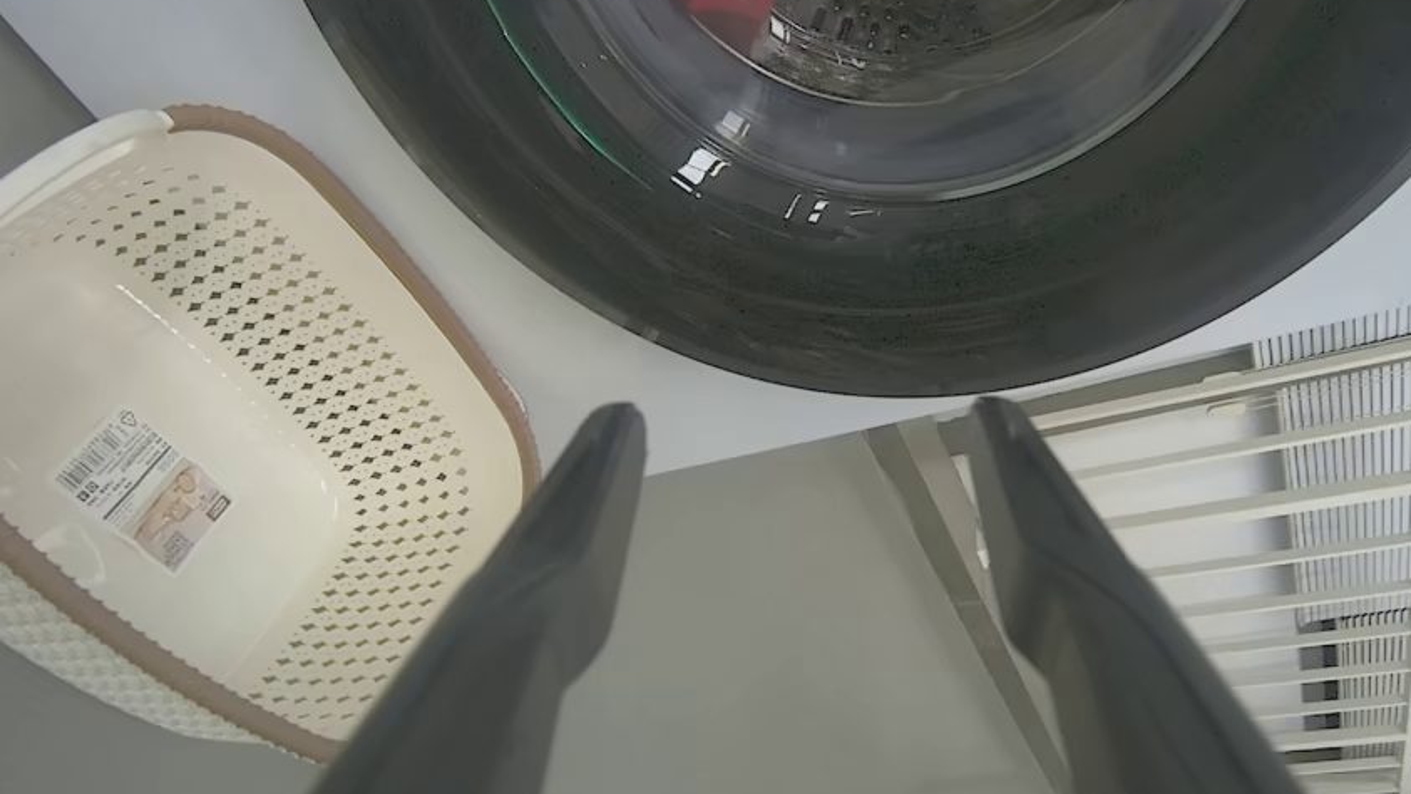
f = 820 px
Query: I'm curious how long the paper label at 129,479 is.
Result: 3.2 in
